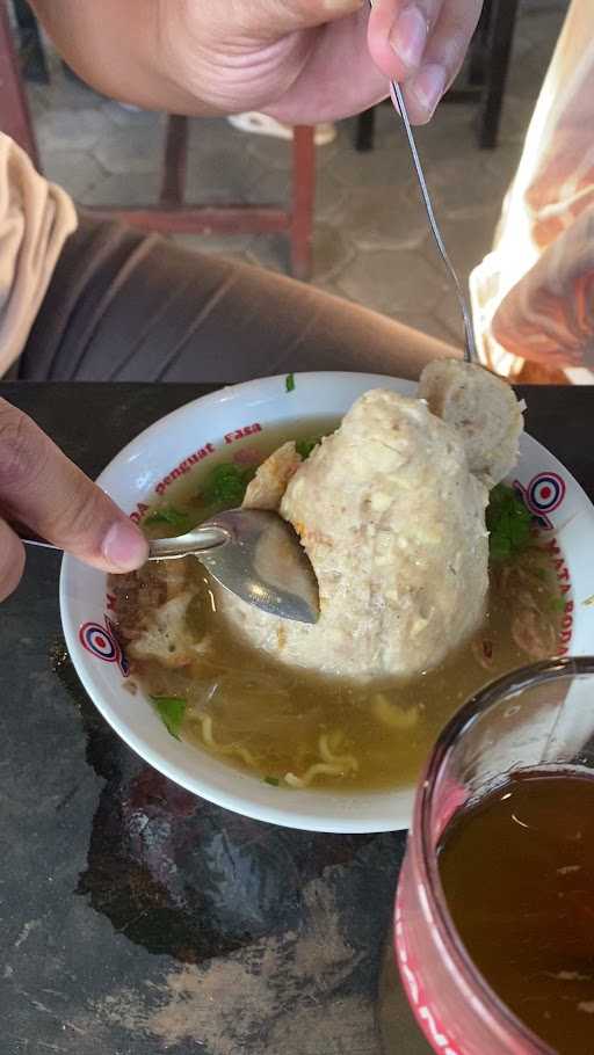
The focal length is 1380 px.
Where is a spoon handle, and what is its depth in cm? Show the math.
Location: (156, 544)
Endpoints: (19, 537), (225, 541)
Size in pixels = √((225 - 19)² + (541 - 537)²) = 206 px
Physical size ≈ 7.5 cm
Depth = focal length · physical size / size in pixels = 1380 · 7.5 / 206 = 50.2 cm
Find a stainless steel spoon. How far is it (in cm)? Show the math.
Location: (246, 560)
Endpoints: (19, 532), (316, 581)
Size in pixels = √((316 - 19)² + (581 - 532)²) = 301 px
Physical size ≈ 11.0 cm
Depth = focal length · physical size / size in pixels = 1380 · 11.0 / 301 = 50.4 cm
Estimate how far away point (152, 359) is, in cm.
68.5
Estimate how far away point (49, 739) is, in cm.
48.8
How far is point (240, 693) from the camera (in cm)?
51.5
